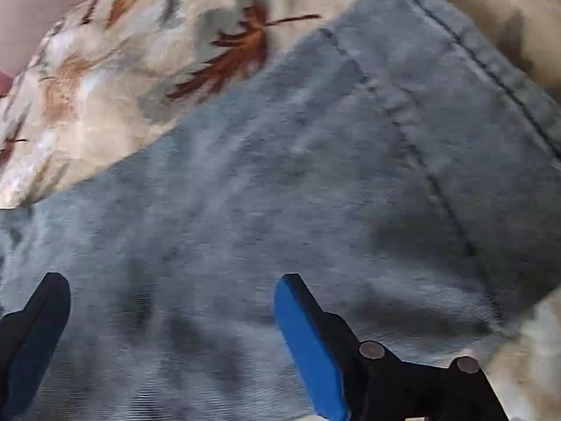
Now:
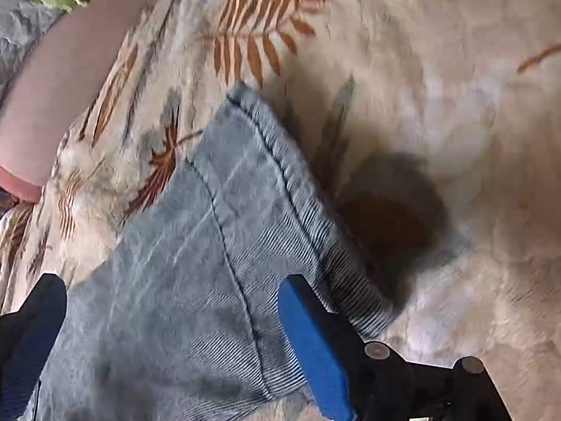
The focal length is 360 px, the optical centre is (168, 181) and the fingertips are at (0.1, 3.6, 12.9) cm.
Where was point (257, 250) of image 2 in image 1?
[463, 144]
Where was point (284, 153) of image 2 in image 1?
[482, 49]
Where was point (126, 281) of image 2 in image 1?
[181, 180]
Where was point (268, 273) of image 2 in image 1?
[482, 172]
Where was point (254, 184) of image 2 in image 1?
[438, 73]
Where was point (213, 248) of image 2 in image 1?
[377, 137]
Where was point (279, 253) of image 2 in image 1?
[498, 151]
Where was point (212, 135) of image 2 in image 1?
[366, 9]
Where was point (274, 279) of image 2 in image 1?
[491, 181]
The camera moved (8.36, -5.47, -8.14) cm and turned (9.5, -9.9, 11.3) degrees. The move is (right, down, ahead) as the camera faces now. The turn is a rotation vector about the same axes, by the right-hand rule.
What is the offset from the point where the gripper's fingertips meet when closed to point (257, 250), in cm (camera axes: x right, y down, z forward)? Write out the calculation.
In image 1: (463, 144)
Lens distortion: too large to triangulate
Depth ≈ 16.8 cm
Right of the camera ≈ 4.3 cm
Down from the camera ≈ 3.3 cm
Offset = (right, down, depth) - fingertips = (4.3, 3.3, 16.8) - (0.1, 3.6, 12.9) = (4.2, -0.3, 3.9) cm
Between the fingers? no
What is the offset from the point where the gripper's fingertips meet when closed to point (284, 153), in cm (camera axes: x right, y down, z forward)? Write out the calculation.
In image 1: (482, 49)
Lens distortion: too large to triangulate
Depth ≈ 16.9 cm
Right of the camera ≈ 5.6 cm
Down from the camera ≈ -1.4 cm
Offset = (right, down, depth) - fingertips = (5.6, -1.4, 16.9) - (0.1, 3.6, 12.9) = (5.5, -5.0, 4.0) cm
Between the fingers? no
